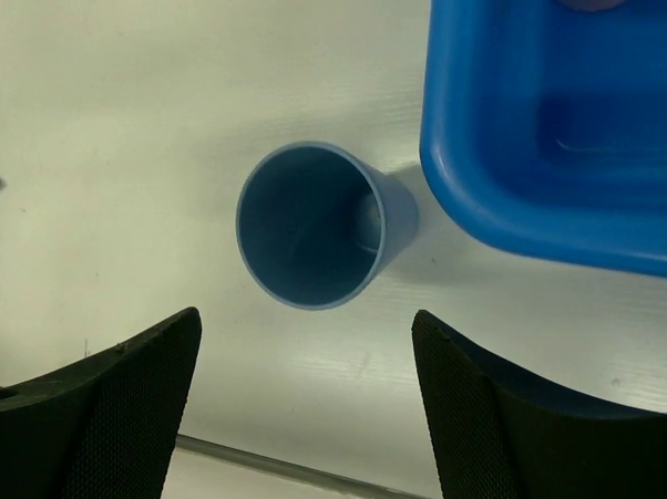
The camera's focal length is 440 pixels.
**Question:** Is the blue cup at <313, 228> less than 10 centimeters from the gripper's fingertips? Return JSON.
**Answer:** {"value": false}

